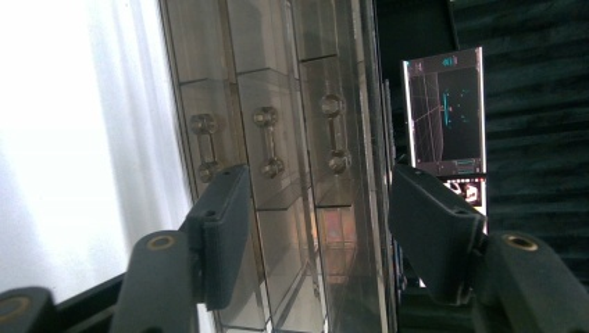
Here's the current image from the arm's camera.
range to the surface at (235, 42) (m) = 0.148
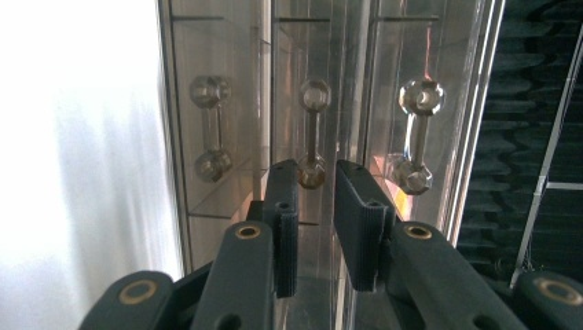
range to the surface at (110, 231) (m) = 0.080
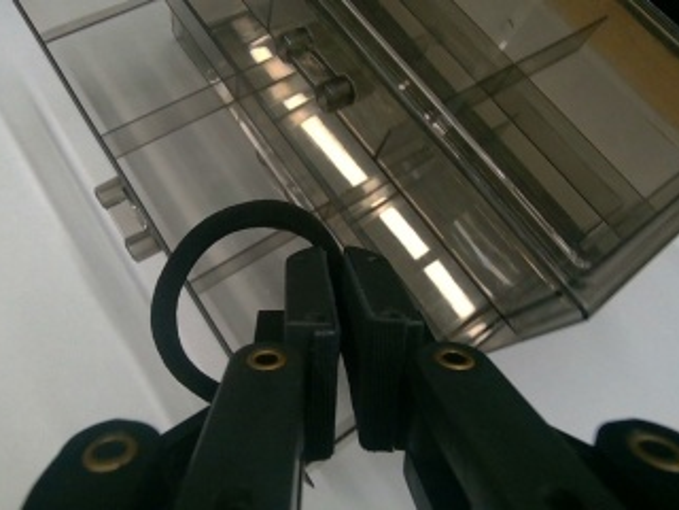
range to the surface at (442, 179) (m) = 0.150
